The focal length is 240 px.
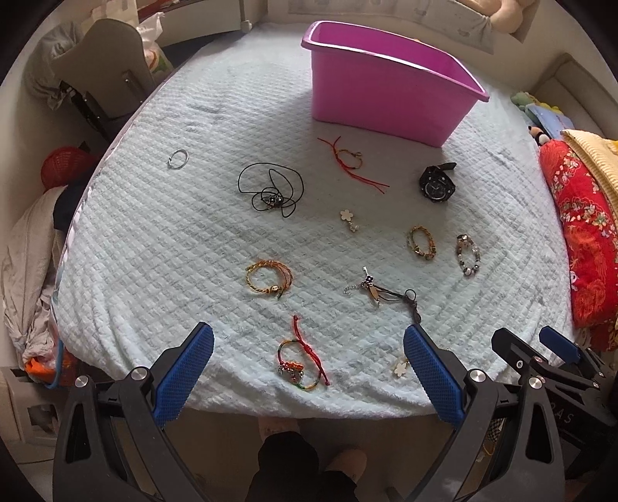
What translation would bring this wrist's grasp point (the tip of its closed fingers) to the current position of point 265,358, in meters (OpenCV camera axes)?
(-0.054, 0.090, 0.145)

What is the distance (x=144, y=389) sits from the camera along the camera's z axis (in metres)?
0.060

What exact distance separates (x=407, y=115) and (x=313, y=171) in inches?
8.90

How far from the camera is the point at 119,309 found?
0.274 meters

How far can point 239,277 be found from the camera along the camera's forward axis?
312mm

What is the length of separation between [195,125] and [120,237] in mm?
289

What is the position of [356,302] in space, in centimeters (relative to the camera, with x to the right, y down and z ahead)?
(6.3, 5.9, 30.9)

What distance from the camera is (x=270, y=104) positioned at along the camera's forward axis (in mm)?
452

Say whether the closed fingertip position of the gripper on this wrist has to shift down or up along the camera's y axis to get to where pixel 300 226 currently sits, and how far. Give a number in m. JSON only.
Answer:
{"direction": "up", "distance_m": 0.081}

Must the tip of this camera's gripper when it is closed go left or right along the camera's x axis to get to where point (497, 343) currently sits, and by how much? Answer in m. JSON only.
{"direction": "right", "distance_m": 0.134}

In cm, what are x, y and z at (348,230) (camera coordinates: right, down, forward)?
(5.7, -4.2, 34.6)

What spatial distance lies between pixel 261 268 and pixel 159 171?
0.981ft

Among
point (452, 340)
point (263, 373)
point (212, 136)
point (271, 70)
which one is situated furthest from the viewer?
point (271, 70)

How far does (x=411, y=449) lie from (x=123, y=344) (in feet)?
3.304

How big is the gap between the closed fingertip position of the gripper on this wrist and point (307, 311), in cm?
17.2

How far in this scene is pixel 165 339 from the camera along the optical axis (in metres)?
0.270

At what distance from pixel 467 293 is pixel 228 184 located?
433 millimetres

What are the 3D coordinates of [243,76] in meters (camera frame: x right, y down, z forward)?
(-0.184, -0.513, 0.503)

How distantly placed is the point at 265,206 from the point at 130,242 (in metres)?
0.243

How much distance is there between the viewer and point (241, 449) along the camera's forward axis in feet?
2.134

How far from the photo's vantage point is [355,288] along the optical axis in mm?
316

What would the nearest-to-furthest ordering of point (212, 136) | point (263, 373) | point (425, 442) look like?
point (263, 373) → point (212, 136) → point (425, 442)

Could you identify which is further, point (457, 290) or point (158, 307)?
point (457, 290)

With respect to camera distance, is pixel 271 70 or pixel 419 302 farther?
pixel 271 70

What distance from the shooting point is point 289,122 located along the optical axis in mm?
431

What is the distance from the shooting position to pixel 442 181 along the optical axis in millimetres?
344
